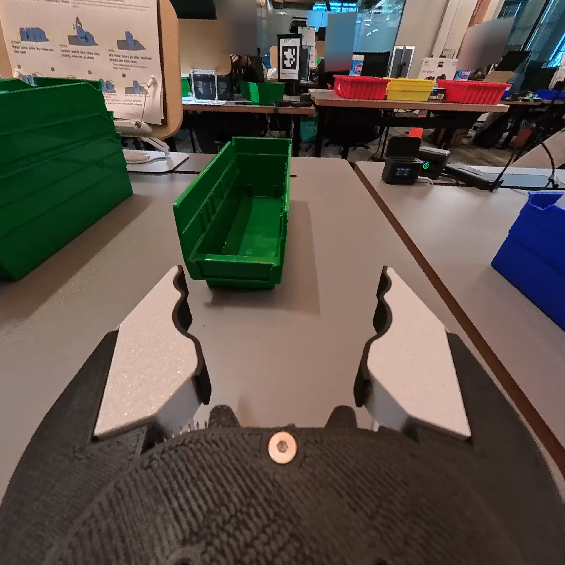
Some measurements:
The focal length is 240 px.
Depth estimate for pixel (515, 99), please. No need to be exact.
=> about 345 cm
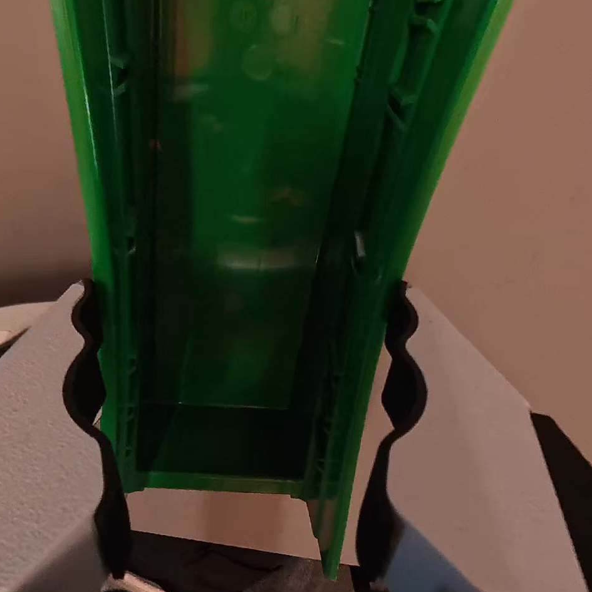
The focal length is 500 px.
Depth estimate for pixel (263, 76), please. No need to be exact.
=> about 18 cm
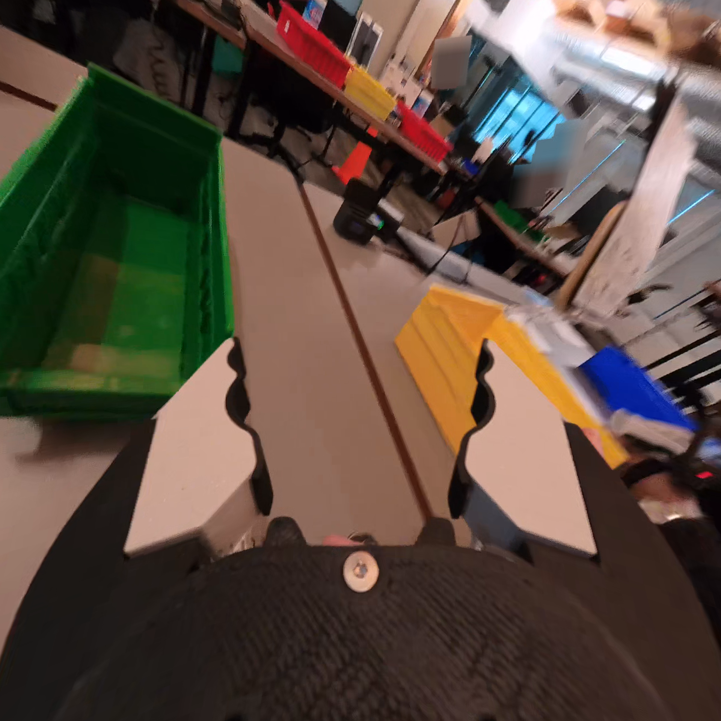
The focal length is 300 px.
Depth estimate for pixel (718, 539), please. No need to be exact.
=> about 41 cm
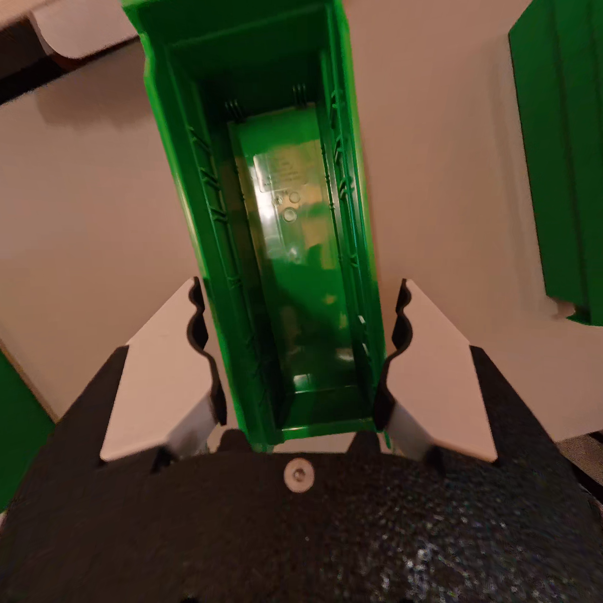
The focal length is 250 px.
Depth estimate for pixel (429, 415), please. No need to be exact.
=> about 7 cm
